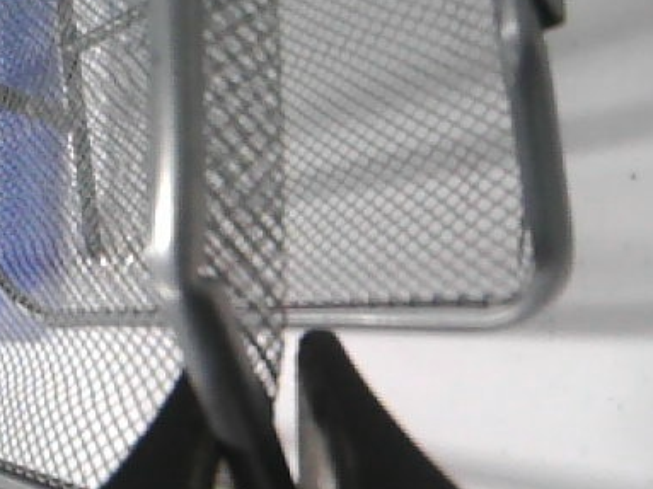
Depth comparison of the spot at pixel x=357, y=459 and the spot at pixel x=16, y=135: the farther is the spot at pixel x=16, y=135.
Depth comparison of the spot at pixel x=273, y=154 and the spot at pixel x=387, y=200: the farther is the spot at pixel x=387, y=200.
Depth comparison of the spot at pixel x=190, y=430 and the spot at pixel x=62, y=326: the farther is the spot at pixel x=62, y=326.
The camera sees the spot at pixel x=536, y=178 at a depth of 5.1 in.
